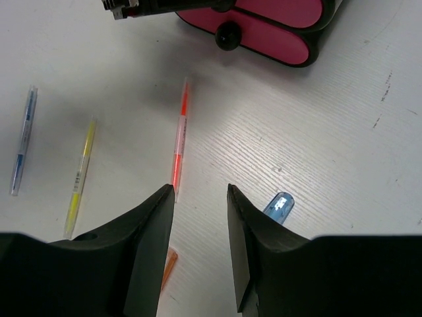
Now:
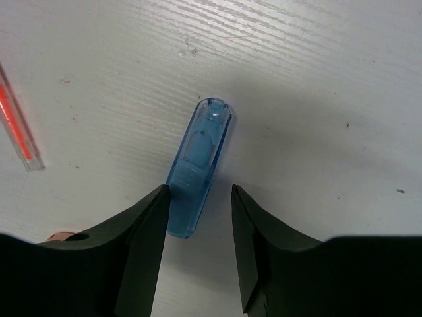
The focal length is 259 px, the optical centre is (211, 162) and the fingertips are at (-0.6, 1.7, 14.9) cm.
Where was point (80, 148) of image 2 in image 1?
[202, 198]
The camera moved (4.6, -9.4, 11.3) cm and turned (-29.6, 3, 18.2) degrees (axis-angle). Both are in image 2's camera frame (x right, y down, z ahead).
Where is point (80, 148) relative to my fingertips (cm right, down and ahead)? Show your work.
In image 1: (202, 198)
Lens distortion: small
Corrected for the turn = (202, 198) rotated by (29.6, -3, -18.2) degrees = (177, 65)
Shift in x = 177 - 80 = 97 px
Pixels from centre = 177 - 211 = -34 px
Depth = (focal length * move right - pixels from centre * move ahead) / shift = (259 * 4.6 - (-34) * 11.3) / 97 = (1191.4 - (-384.2)) / 97 = 1575.6 / 97 = 16.2 cm
Right of the camera = (x - centre x) * depth / focal length = (80 - 211) * 16.2 / 259 = -8.2 cm
Down from the camera = (y - centre y) * depth / focal length = (148 - 162) * 16.2 / 259 = -0.9 cm
Offset = (right, down, depth) - fingertips = (-8.2, -0.9, 16.2) - (-0.6, 1.7, 14.9) = (-7.6, -2.6, 1.3) cm
Would the fingertips close on that exact spot? no
